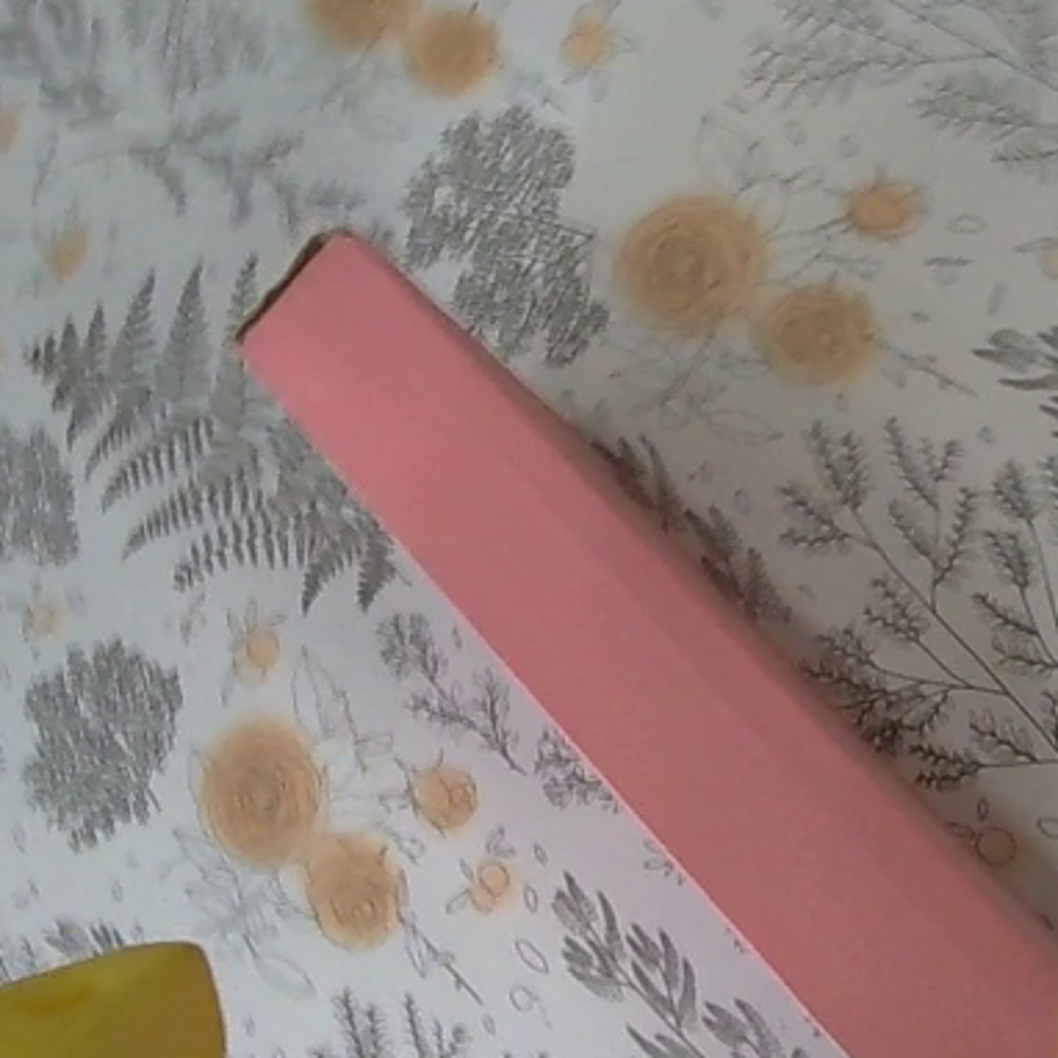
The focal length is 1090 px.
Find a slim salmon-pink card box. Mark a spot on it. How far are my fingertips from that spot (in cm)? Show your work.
Where the fingertips would meet: at (642, 990), depth: about 9.3 cm
Slim salmon-pink card box: at (912, 959), depth: about 14.3 cm
Forward = object depth - fingertip depth = 14.3 - 9.3 = 5.0 cm
Right of the fingertips: about 3.7 cm
Down from the fingertips: about 1.5 cm
Straight-line distance = sqrt(forward^2 + right^2 + down^2) = sqrt(5.0^2 + 3.7^2 + 1.5^2) = 6.4 cm
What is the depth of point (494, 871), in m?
0.293
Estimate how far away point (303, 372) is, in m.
0.176
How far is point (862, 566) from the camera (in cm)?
27.9
